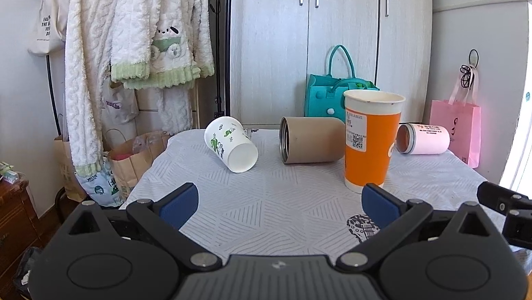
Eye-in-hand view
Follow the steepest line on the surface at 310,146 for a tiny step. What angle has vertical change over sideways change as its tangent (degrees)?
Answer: around 85 deg
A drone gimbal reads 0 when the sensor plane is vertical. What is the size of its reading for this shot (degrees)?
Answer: around 24 deg
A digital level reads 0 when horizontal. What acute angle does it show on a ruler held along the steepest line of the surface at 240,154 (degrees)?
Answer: around 87 deg
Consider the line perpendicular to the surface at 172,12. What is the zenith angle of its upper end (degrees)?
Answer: around 81 deg
